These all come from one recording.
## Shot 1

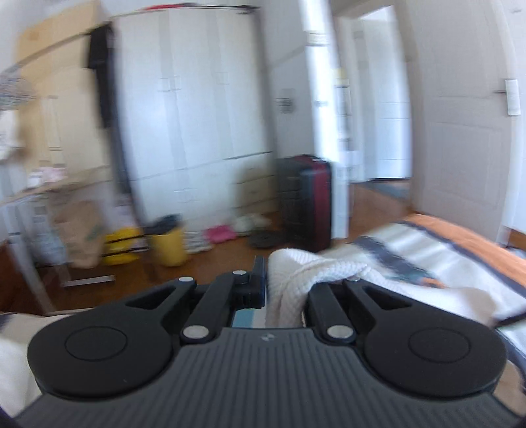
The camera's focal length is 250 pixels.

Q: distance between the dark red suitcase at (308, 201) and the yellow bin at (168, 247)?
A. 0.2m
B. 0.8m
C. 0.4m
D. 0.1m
B
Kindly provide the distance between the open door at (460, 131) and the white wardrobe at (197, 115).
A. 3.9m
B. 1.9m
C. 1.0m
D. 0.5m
B
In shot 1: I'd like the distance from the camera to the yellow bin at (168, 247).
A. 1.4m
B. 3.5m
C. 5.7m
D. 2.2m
A
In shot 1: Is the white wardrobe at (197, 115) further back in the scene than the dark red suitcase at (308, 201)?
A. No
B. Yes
B
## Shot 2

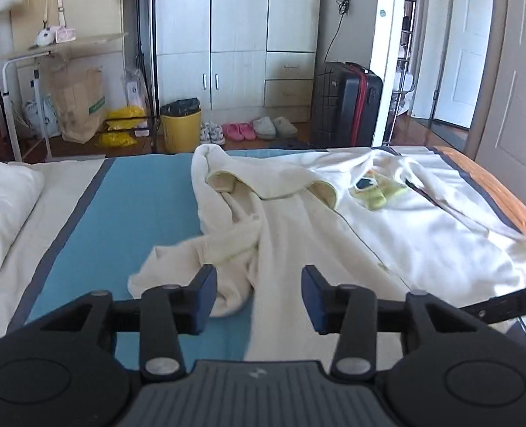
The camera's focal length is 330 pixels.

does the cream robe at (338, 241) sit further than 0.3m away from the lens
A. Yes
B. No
A
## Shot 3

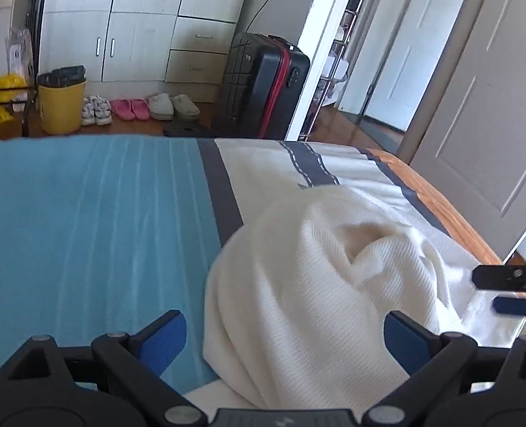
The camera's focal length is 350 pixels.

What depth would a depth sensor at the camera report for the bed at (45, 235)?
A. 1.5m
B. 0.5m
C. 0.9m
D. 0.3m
D
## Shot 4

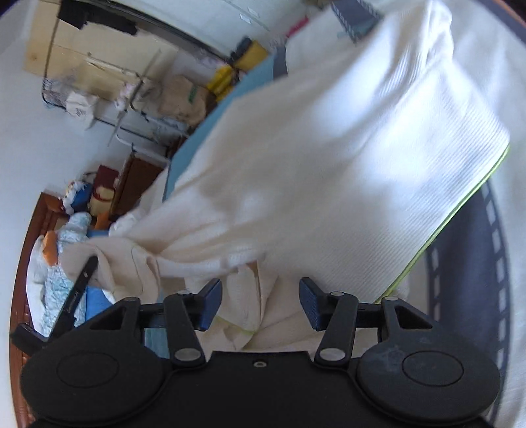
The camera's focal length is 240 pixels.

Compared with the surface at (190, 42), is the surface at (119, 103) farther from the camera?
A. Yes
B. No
B
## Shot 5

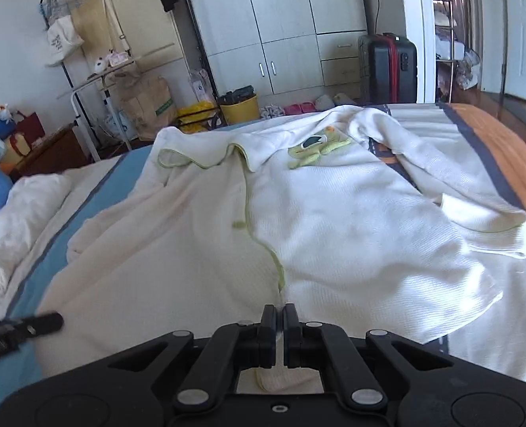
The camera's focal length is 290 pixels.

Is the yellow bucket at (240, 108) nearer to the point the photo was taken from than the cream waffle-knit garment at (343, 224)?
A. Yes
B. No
B
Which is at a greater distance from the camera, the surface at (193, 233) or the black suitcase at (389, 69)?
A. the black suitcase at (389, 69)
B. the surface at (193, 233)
A
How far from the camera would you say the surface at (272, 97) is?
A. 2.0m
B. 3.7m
A
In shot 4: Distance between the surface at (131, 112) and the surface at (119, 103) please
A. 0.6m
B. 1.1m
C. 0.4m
A
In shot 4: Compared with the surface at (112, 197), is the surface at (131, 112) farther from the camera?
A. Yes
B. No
A
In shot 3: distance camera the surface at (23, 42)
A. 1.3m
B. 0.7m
A
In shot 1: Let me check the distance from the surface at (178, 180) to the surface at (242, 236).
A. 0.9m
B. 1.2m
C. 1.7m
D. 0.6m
D
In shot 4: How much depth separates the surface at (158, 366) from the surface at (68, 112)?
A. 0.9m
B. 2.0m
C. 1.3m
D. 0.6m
C
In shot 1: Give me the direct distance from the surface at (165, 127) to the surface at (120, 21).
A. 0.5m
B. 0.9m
B
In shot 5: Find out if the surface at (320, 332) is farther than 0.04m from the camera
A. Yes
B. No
A
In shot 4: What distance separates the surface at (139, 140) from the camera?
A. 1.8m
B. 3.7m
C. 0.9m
A
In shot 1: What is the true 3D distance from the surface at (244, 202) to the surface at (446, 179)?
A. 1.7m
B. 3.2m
A
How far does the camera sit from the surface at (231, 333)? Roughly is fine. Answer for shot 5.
0.1m.
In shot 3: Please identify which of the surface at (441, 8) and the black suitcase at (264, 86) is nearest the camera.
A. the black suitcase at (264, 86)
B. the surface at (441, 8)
A
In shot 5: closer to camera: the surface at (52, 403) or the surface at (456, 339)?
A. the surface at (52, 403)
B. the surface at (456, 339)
A
